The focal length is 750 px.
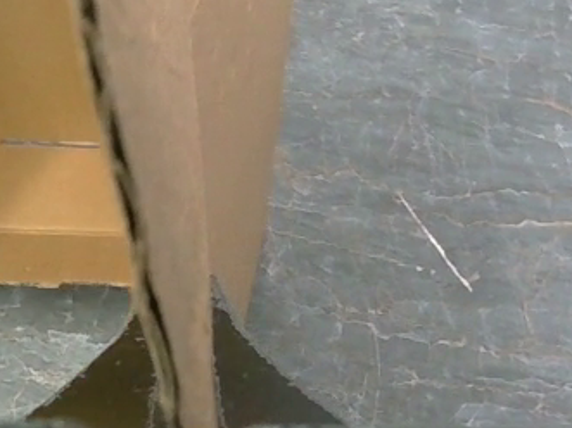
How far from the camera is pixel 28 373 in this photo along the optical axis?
0.340 m

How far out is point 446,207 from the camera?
0.426m

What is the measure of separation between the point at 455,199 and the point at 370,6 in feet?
0.545

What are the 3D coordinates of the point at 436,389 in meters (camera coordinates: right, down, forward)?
(0.069, 0.082, 0.363)

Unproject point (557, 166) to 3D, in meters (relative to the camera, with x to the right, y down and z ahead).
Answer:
(0.155, -0.028, 0.454)

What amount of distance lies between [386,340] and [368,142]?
12.8 cm

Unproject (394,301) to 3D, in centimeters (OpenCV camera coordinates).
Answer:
(5.3, 4.4, 38.8)

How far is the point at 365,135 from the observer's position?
0.451 metres

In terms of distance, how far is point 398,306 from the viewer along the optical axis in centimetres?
38.7

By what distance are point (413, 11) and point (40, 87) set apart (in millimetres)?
268

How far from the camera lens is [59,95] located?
0.388 m

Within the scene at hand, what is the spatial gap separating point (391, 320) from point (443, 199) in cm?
8.5

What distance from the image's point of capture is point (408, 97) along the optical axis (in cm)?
47.4

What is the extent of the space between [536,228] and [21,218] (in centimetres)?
27.7

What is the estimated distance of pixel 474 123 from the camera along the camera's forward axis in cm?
46.7

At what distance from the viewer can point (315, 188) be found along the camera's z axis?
424 mm

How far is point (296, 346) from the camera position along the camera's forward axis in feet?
1.203

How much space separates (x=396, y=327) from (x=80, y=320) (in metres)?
0.156
